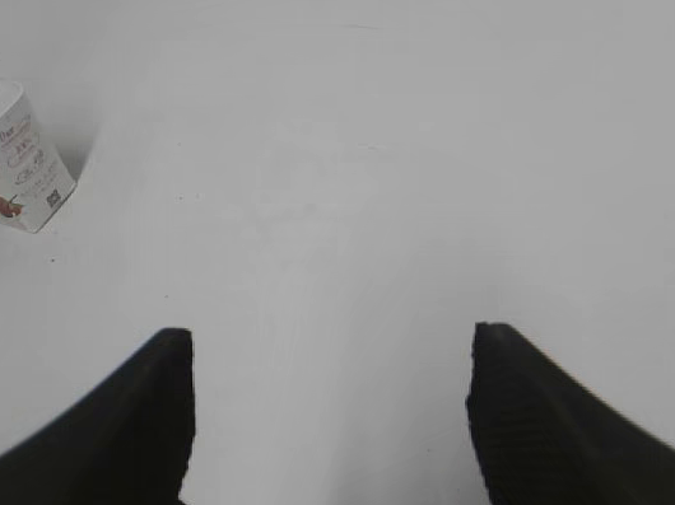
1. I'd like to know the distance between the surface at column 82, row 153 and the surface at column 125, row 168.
4.0 cm.
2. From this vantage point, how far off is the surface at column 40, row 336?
38.5 cm.
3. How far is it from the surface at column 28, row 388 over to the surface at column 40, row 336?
3.3 cm.
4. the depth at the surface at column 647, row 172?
44.4 cm.
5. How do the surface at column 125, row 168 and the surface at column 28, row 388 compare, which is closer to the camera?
The surface at column 28, row 388.
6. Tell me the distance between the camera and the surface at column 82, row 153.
47.3 cm.
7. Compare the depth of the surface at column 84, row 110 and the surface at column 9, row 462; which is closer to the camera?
The surface at column 9, row 462.
